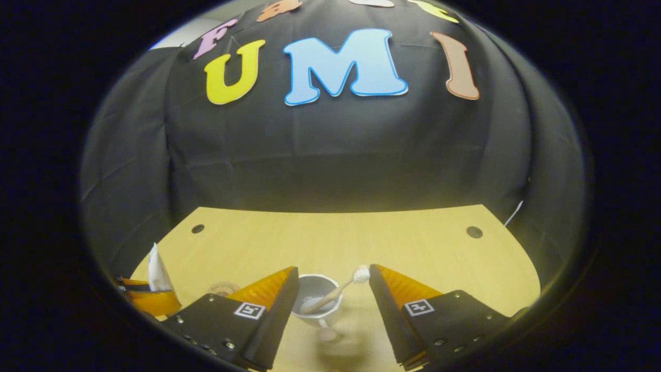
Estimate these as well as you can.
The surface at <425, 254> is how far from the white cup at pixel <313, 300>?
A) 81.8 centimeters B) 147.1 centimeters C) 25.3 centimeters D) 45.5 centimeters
C
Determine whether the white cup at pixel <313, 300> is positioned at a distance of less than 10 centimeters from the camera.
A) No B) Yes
A
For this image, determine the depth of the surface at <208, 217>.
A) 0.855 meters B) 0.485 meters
B
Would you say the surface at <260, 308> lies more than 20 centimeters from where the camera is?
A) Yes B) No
B
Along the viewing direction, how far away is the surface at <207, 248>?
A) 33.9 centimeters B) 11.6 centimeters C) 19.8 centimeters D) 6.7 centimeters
A
